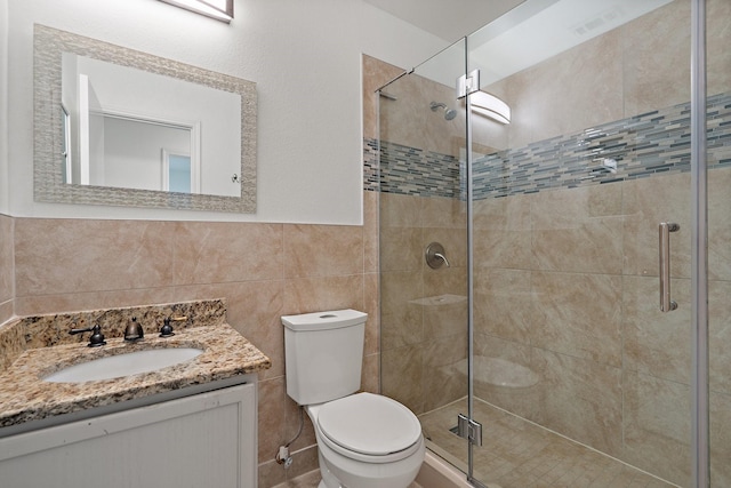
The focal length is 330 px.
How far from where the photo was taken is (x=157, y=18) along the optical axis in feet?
4.44

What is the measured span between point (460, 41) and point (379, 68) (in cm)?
54

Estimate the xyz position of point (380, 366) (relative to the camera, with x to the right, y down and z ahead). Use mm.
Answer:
(92, 731, 2002)

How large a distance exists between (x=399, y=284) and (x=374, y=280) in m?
0.15

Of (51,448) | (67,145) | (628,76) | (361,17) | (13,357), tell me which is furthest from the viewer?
(361,17)

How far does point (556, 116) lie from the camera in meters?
1.60

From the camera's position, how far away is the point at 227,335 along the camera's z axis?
4.17 feet

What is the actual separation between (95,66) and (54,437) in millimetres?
1231

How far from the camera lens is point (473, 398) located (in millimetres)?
1616

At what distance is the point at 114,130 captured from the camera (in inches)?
50.3

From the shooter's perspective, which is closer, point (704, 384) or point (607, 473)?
point (704, 384)

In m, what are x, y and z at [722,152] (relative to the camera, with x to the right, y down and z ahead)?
(1.26, -0.32, 1.18)

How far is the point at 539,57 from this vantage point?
1621mm

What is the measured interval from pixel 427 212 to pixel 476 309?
58 centimetres

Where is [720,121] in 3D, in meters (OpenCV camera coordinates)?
(1.23, -0.42, 1.16)

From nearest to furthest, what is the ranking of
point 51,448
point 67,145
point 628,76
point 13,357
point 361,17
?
point 51,448
point 13,357
point 67,145
point 628,76
point 361,17

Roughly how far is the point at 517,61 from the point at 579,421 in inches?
70.0

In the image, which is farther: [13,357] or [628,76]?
[628,76]

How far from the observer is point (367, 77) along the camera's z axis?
1.96 metres

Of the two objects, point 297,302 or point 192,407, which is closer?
point 192,407

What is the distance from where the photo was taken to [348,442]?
118 centimetres

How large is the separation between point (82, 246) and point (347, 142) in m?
1.28

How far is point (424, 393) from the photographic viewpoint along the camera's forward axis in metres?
1.86
